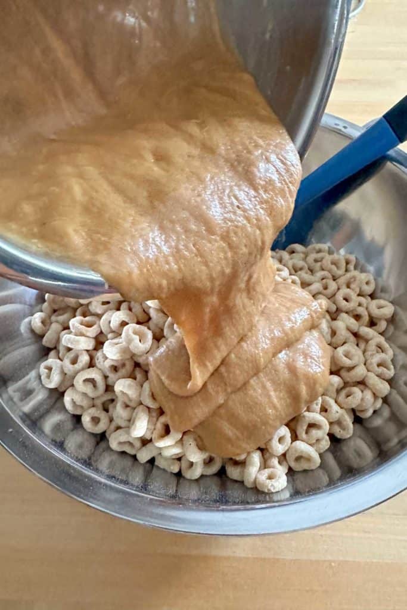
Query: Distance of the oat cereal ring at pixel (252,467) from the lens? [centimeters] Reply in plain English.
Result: The oat cereal ring at pixel (252,467) is at a depth of 33.4 cm.
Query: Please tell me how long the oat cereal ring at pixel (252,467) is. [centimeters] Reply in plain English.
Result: The estimate for the length of the oat cereal ring at pixel (252,467) is 1.6 cm.
